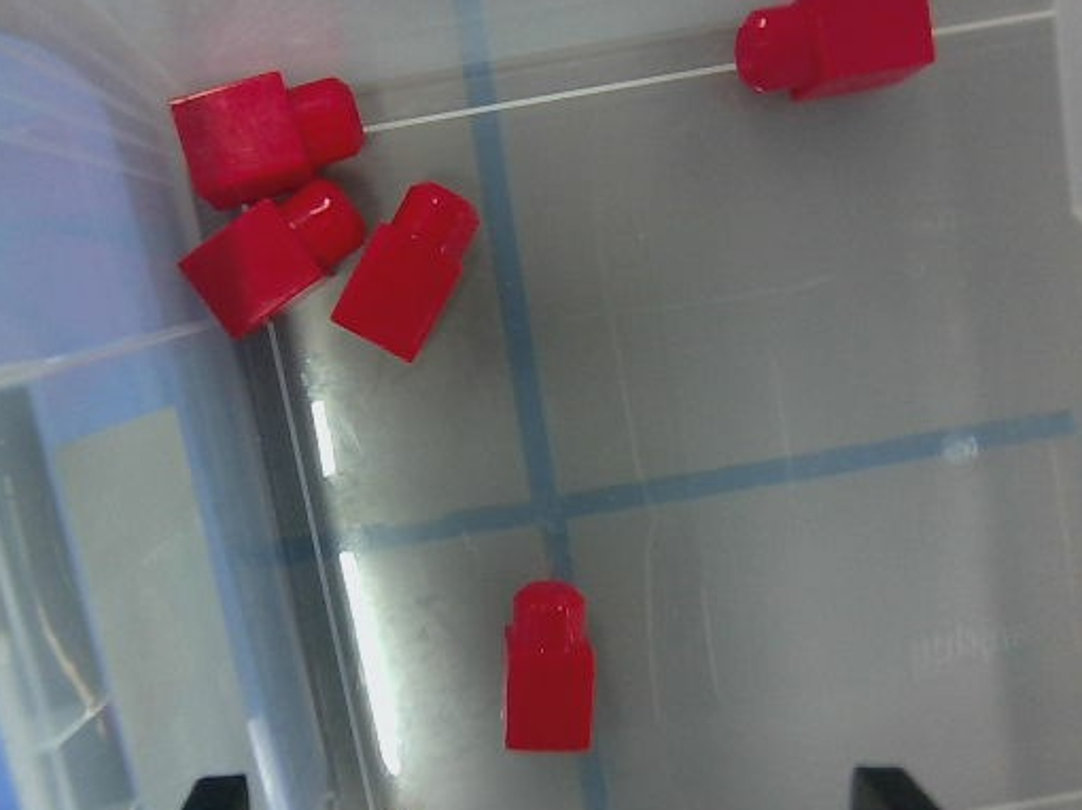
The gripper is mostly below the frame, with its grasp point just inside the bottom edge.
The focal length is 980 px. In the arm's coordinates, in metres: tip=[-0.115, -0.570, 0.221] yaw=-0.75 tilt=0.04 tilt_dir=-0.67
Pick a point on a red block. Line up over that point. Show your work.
Red block: at (856, 32)
Spot straight below the gripper: (485, 529)
Error right in the image: about 0.121 m
Error up in the image: about 0.169 m
Image right, in the arm's axes = (cos(yaw), sin(yaw)) = (cos(-0.75), sin(-0.75)) = (0.732, -0.682)
Image up, in the arm's axes = (-sin(yaw), cos(yaw)) = (0.682, 0.732)
Move = error right * image right + error up * image up = 0.121 * (0.732, -0.682) + 0.169 * (0.682, 0.732) = (0.204, 0.041) m
New position = tip + move = (-0.115, -0.570) + (0.204, 0.041) = (0.089, -0.529) m
Distance to move = sqrt(0.204^2 + 0.041^2) = 0.208 m
Lined up before the move (within 0.02 m)? 0.208 >= 0.02, so no
